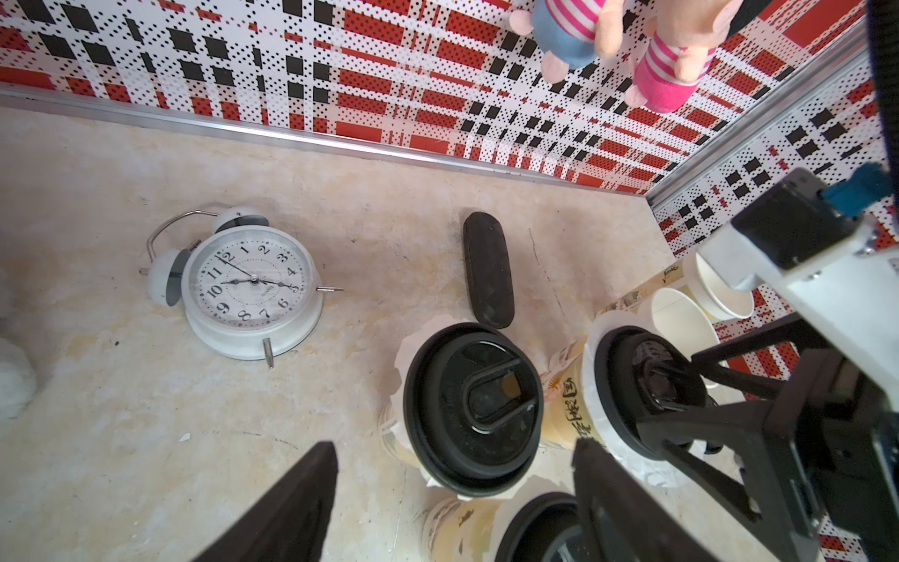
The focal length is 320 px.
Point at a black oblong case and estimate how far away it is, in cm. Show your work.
Location: (488, 269)
Opposite edges: (465, 273), (510, 267)
Size in the image = √((510 − 465)² + (273 − 267)²) = 45 px
Actual size ≈ 6.2 cm
Distance = focal length × actual size / size in the image = 320 × 6.2 / 45 = 44.1 cm
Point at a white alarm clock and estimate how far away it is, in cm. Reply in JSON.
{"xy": [253, 287], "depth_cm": 28.7}
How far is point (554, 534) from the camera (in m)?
0.159
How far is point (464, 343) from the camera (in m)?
0.182
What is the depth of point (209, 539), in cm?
24.1
